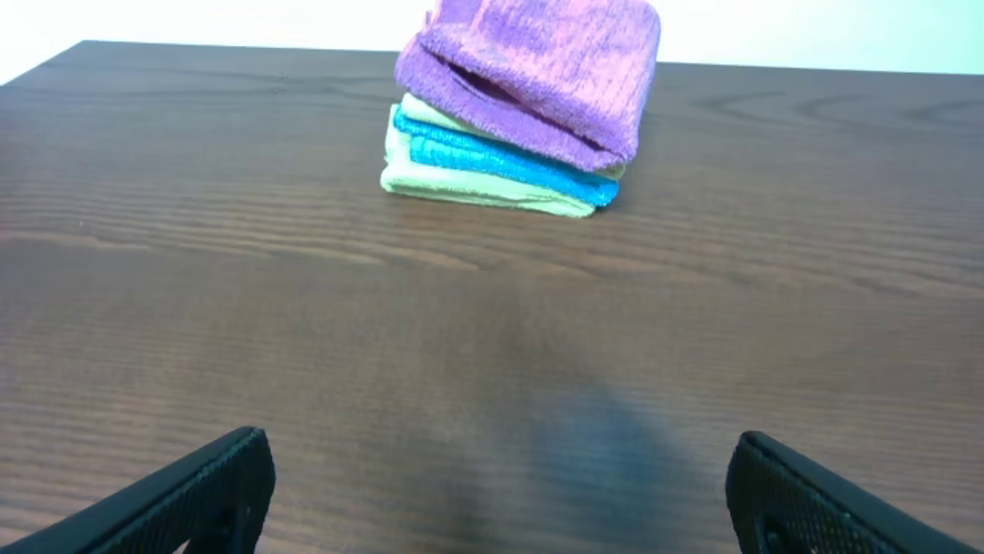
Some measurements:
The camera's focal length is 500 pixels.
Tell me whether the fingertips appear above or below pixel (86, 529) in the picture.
above
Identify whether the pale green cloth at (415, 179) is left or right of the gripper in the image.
left
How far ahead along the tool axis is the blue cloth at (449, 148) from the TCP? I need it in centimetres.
26.9 centimetres
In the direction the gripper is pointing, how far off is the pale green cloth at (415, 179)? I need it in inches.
10.7 inches
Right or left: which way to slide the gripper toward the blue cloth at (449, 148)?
left
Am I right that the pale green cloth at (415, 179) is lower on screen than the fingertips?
no
